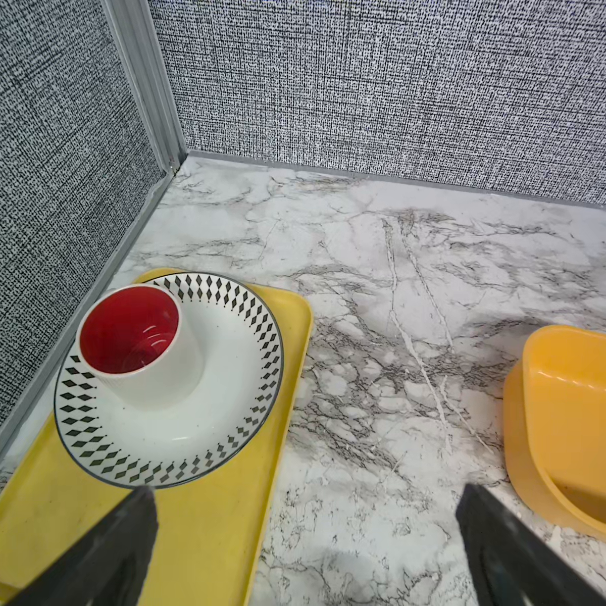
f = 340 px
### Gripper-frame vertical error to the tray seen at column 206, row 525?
Down: 18.1 centimetres.

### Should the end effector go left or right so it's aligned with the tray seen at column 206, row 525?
Left.

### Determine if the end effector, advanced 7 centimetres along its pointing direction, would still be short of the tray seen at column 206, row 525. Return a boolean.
True

